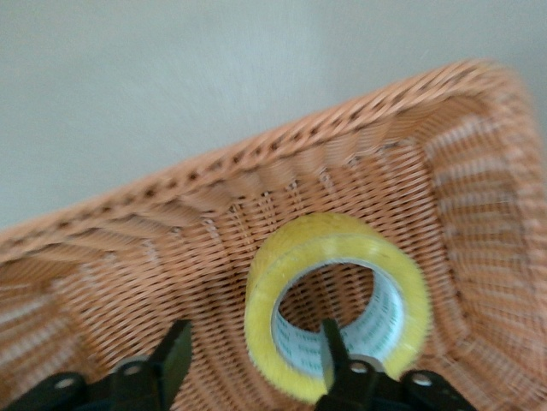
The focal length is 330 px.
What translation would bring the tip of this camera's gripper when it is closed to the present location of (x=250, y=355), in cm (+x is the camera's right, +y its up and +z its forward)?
(-0.4, -2.2, 2.7)

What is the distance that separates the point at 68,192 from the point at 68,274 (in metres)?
0.057

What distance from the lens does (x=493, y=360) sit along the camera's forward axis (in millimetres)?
247

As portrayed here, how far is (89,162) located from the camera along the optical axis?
8.48 inches

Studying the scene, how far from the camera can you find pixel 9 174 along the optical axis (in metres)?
0.212

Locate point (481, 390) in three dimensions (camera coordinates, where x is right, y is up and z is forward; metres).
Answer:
(0.148, -0.131, 0.237)

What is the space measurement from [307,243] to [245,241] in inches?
2.67

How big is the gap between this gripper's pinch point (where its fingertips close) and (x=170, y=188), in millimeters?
85

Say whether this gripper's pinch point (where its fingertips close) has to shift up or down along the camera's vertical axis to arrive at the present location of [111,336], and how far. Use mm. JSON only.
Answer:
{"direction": "down", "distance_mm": 30}

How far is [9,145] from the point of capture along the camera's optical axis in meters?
0.209

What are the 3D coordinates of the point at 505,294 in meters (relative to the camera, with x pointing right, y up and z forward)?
(0.155, -0.057, 0.222)

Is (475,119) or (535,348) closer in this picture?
(475,119)

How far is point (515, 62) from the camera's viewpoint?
0.225 meters

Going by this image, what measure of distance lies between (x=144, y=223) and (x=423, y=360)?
0.784 feet

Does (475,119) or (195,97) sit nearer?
(475,119)

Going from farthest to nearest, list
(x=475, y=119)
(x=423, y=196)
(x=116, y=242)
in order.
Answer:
(x=423, y=196) → (x=116, y=242) → (x=475, y=119)

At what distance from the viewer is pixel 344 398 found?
0.099m

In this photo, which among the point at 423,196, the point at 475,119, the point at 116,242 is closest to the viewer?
the point at 475,119

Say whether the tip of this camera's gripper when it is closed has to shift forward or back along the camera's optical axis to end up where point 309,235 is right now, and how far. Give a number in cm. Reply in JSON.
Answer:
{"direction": "forward", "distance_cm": 2.2}

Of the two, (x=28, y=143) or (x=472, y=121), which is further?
(x=28, y=143)

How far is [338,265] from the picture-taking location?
0.796 ft

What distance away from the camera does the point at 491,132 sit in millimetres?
184

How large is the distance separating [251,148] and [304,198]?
7.5 centimetres

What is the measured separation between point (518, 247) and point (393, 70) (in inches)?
5.38

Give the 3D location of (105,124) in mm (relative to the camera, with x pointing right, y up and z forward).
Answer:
(-110, 54, 212)

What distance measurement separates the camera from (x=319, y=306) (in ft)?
0.814

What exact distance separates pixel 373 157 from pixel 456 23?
0.335 ft
